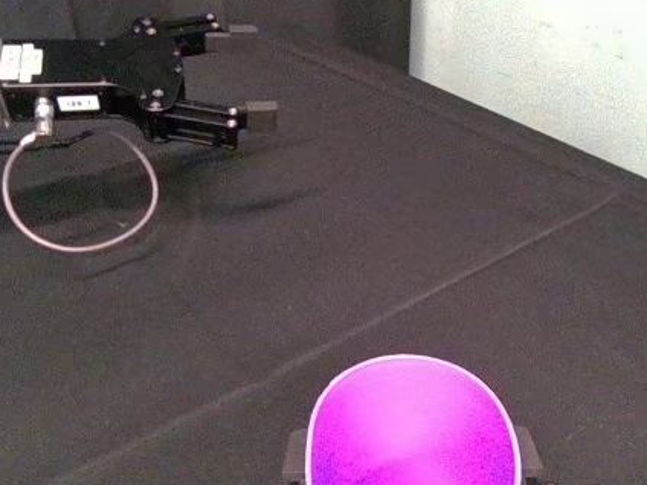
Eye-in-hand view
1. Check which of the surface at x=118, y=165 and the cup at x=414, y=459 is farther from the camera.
The surface at x=118, y=165
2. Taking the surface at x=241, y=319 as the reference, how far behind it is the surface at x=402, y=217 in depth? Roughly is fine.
Roughly 3 inches
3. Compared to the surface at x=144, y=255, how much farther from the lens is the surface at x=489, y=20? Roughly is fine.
Roughly 20 inches
